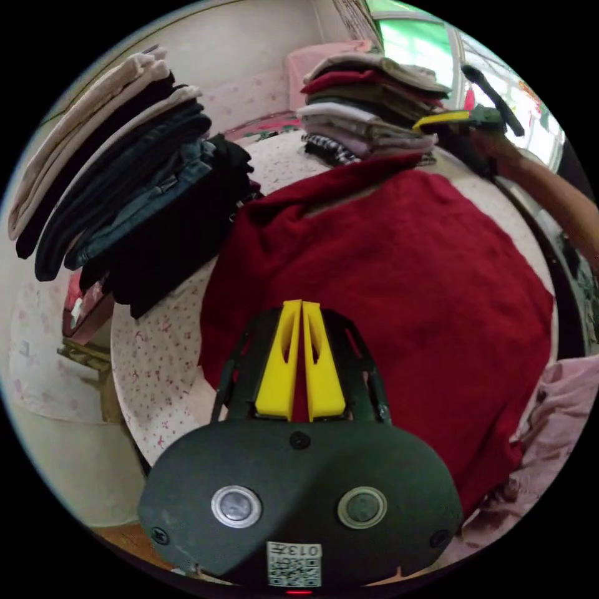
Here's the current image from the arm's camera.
Estimate how far from the lens point column 266, row 163 is. Roughly is fine.
408 mm.
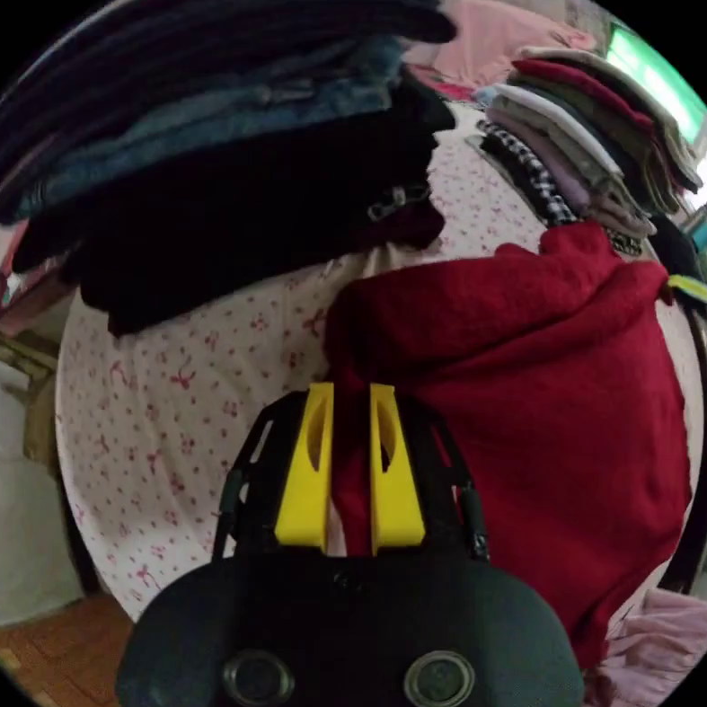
Estimate how far from the lens point column 144, row 525 is. Roughly is fine.
136 mm.
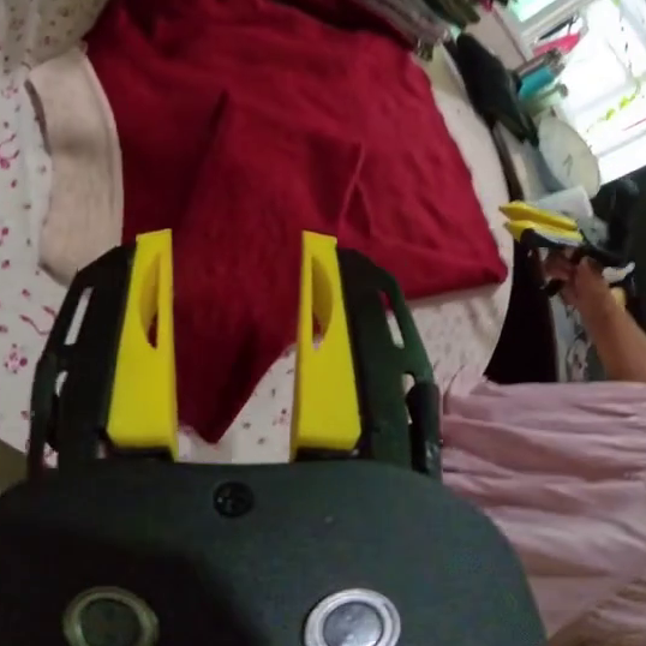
Estimate how far from the lens point column 515, row 129 is. Roughly is fine.
781 mm.
